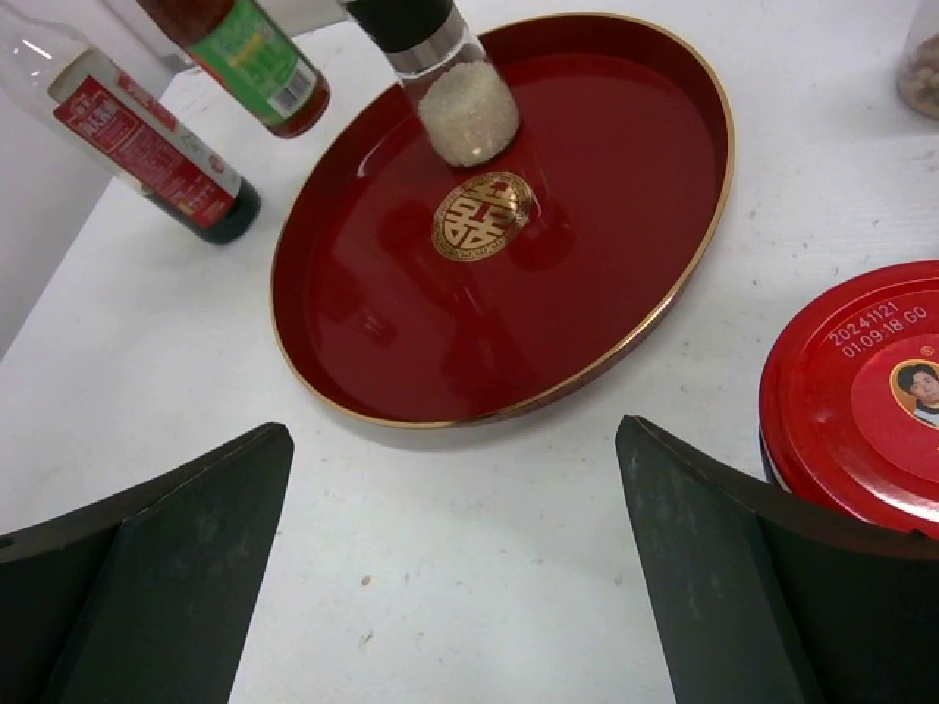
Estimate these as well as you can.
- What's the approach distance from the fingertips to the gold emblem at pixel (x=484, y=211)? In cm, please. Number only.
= 22.8
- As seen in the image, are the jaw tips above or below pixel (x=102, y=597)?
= Above
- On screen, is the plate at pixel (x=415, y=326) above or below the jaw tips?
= Above
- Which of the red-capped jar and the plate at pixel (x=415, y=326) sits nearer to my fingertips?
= red-capped jar
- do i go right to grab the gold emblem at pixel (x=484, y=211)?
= Yes
